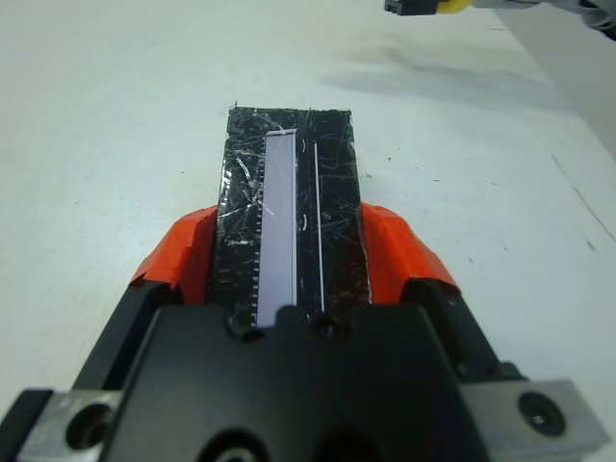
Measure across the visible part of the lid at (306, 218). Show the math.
Actual span ≈ 5.9 cm
Opposite edges: (217, 218), (361, 218)
Apparent span = 361 - 217 = 144 px
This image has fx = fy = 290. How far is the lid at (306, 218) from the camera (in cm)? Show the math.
Depth = focal length * actual span / apparent span = 290 * 5.9 / 144 = 11.9 cm
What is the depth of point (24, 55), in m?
0.279
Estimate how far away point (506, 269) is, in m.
0.145
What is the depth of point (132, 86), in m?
0.240
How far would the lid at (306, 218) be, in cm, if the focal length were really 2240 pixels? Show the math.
Depth = focal length * actual span / apparent span = 2240 * 5.9 / 144 = 91.8 cm
